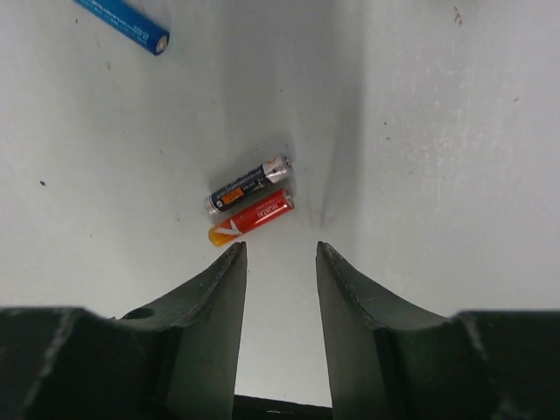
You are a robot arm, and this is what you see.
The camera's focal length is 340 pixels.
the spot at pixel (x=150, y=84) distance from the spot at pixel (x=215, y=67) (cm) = 3
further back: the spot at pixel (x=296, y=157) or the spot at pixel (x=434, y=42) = spot at pixel (x=296, y=157)
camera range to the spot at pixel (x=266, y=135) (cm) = 14
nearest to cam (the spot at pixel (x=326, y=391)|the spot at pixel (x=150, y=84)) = spot at pixel (x=150, y=84)
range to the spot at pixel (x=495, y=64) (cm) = 12
